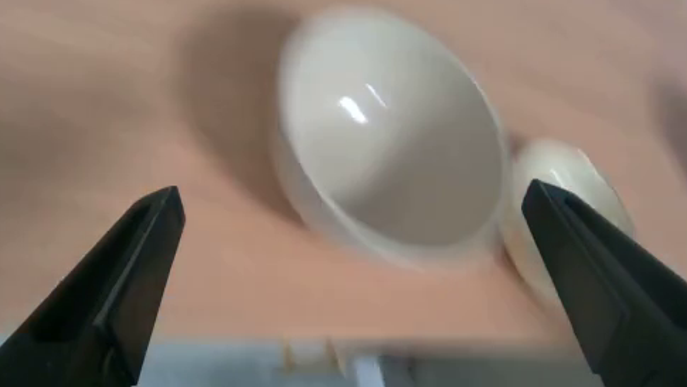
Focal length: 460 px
depth order point (x=347, y=118) vs point (x=503, y=78) - farther: point (x=503, y=78)
closer: point (x=465, y=58) or point (x=493, y=9): point (x=465, y=58)
point (x=50, y=111) camera depth: 20 centimetres
estimated depth of point (x=551, y=38): 50 centimetres
camera depth of point (x=319, y=336): 22 centimetres
point (x=319, y=336) to point (x=347, y=118) straight line: 13 centimetres
point (x=50, y=111) → point (x=465, y=58) length: 31 centimetres
